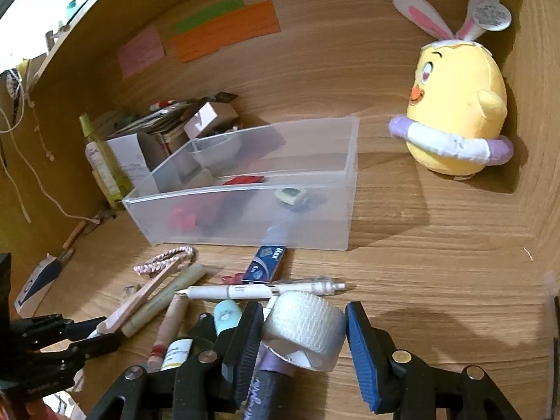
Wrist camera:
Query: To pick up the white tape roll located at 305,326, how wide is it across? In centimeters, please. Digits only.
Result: 3.5
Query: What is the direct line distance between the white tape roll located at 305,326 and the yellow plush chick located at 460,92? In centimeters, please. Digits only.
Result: 25.7
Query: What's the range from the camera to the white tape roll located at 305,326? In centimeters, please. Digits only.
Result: 10.2
